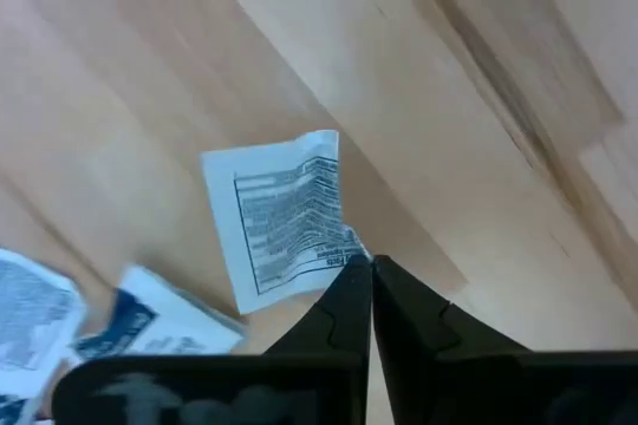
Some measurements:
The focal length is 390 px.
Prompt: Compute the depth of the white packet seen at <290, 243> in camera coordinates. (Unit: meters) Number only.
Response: 0.115

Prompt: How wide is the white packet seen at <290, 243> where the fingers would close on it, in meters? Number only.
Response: 0.037

